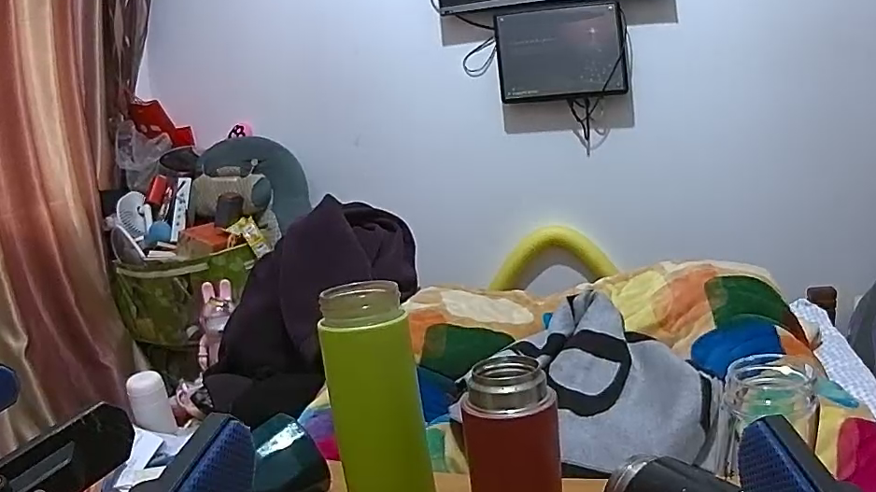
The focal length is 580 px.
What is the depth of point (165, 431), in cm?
100.3
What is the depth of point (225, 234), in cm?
180.4
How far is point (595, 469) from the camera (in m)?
0.556
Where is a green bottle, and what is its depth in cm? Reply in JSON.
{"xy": [361, 330], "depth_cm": 35.5}
